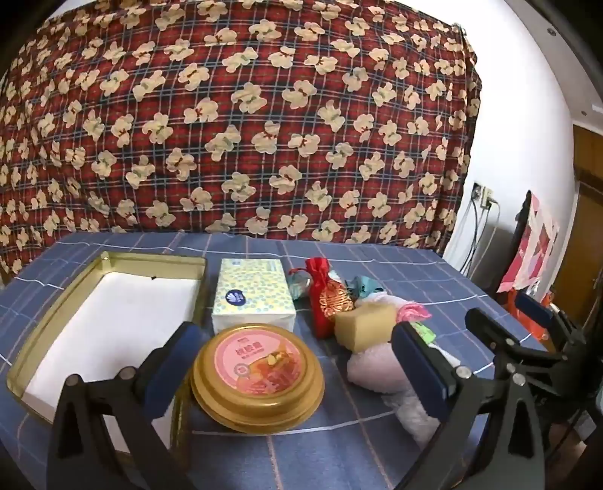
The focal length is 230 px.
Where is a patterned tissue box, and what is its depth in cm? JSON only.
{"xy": [252, 293], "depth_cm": 26.1}
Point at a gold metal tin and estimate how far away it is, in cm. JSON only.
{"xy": [244, 412], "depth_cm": 13.7}
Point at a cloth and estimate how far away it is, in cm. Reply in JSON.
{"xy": [287, 120], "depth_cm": 44.0}
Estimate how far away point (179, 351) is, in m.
0.087
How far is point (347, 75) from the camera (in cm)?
40.4
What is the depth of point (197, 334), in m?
0.104
